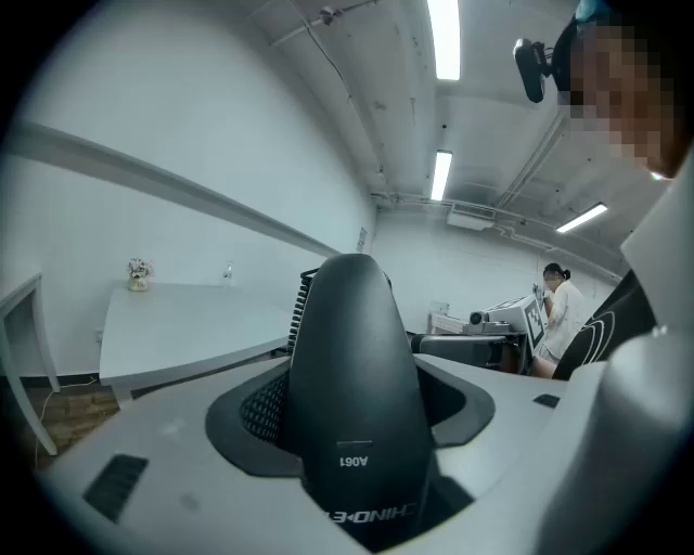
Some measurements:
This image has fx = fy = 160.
The distance between the lens and the spot at pixel (451, 224) is 3.53 metres.
The image puts the spot at pixel (296, 188) at a depth of 1.62 metres.
The z-distance from the camera to the spot at pixel (431, 274) is 3.67 metres.
Looking through the camera, the spot at pixel (400, 217) is about 4.06 metres away.
